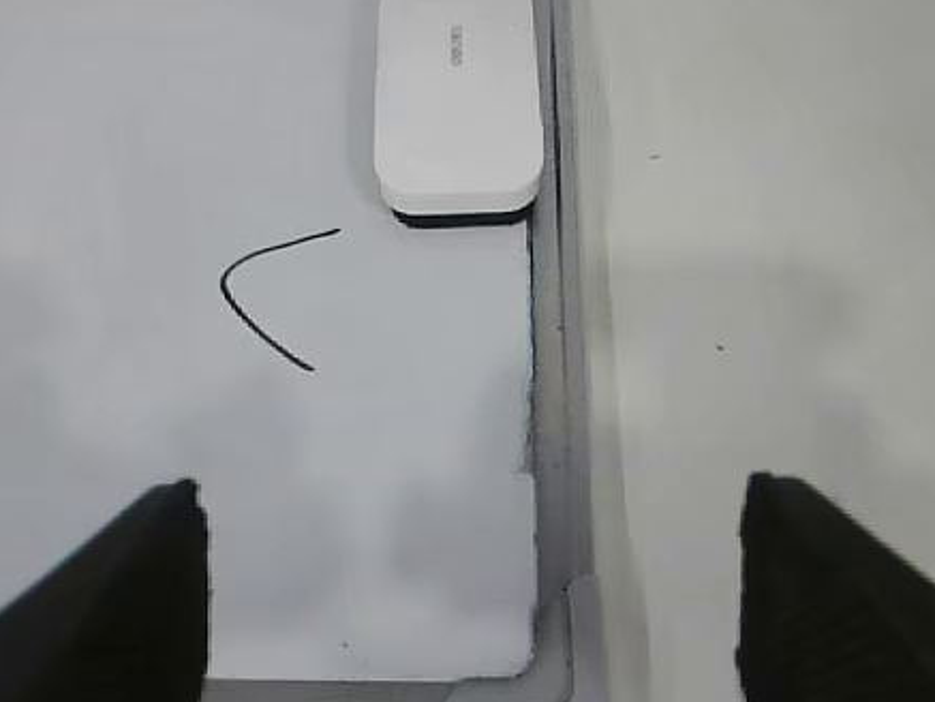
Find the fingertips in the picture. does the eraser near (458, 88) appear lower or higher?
higher
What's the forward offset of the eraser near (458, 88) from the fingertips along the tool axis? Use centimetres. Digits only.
29.3
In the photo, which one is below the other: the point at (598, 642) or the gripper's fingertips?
the point at (598, 642)
